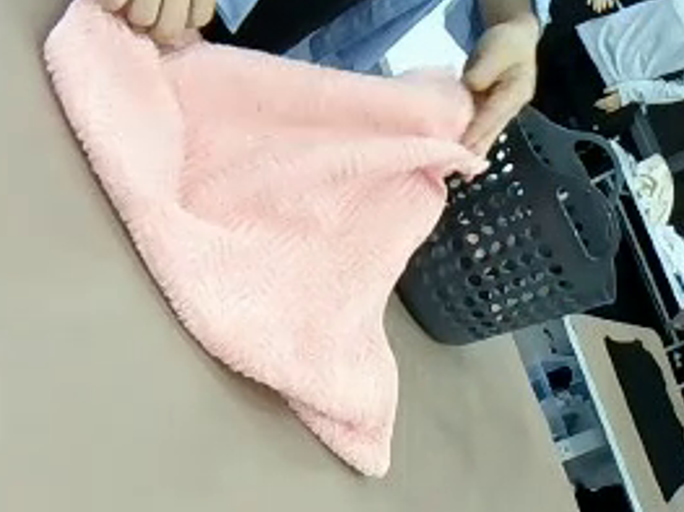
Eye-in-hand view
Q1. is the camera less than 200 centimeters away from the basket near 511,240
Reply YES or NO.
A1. YES

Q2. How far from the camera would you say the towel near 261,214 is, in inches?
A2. Roughly 28.3 inches

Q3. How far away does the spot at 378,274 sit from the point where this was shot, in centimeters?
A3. Roughly 78.5 centimeters

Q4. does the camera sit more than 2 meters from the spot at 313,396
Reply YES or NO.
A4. NO

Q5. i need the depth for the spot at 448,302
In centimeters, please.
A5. Roughly 98.8 centimeters

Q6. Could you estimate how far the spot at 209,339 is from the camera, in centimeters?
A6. Roughly 66.2 centimeters

